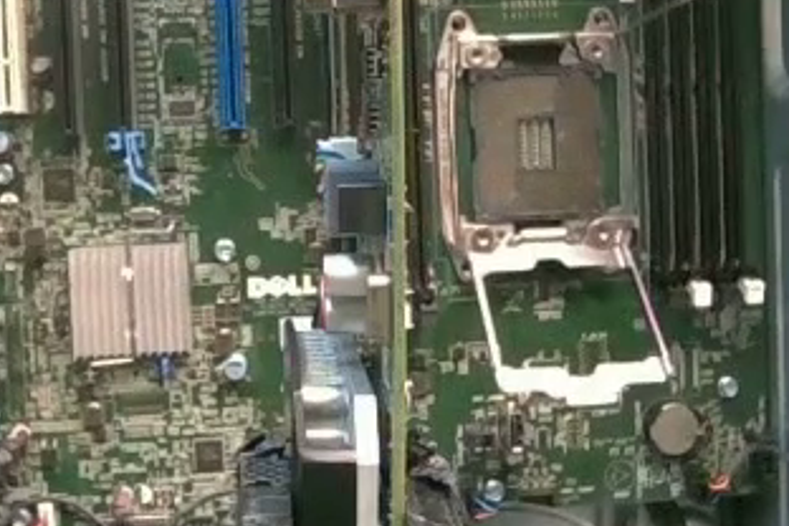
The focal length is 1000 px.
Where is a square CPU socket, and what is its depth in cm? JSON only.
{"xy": [534, 117], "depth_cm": 38.4}
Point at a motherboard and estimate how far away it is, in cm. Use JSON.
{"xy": [170, 142], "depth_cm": 37.9}
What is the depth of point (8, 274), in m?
0.377
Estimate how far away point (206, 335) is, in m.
0.382
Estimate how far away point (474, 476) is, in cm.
38.8
